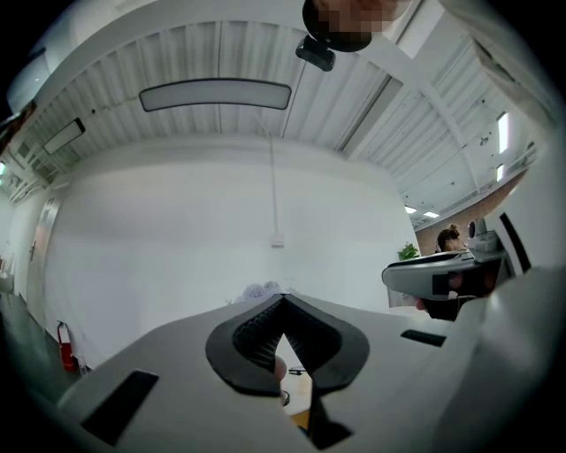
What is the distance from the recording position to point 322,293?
0.87 metres

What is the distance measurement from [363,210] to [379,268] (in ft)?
2.00

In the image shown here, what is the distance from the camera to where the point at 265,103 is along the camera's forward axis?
2.544ft

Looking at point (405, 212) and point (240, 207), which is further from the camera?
point (405, 212)

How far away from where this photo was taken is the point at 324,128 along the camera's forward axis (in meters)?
1.32

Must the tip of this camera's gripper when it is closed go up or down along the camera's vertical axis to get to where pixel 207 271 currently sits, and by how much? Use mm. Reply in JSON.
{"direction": "down", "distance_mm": 222}

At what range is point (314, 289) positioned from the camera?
86.5 centimetres

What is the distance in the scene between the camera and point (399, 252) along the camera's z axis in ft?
3.92

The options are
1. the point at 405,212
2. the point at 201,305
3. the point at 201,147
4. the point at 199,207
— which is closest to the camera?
the point at 201,305

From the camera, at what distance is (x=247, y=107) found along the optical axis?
3.438 feet

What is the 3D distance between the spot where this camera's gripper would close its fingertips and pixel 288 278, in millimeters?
801

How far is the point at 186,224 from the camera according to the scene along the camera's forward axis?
0.82 metres

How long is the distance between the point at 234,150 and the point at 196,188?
0.56 m

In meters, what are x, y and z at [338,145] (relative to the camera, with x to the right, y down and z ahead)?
(0.729, -1.094, 1.544)

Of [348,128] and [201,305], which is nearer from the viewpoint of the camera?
[201,305]

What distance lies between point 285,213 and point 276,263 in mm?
388

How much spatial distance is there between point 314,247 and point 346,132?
147.1 cm

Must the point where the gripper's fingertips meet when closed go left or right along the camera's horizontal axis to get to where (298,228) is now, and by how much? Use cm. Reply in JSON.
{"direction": "right", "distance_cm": 10.6}

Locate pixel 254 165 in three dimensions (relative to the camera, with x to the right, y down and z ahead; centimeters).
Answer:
(-27.0, -57.2, 115.6)

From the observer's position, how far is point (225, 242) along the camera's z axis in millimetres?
849

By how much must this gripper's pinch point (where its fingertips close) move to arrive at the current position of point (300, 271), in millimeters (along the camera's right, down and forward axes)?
(108, 249, 783)

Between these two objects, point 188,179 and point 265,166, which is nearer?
point 188,179

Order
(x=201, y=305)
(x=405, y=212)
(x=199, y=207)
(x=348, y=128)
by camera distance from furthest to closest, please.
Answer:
(x=405, y=212) → (x=348, y=128) → (x=199, y=207) → (x=201, y=305)

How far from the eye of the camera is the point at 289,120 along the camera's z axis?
48.69 inches

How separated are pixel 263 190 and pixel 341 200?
756 millimetres

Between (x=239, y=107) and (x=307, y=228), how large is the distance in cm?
136.8

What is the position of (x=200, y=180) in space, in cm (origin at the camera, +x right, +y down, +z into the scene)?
(-69.0, -38.8, 97.3)
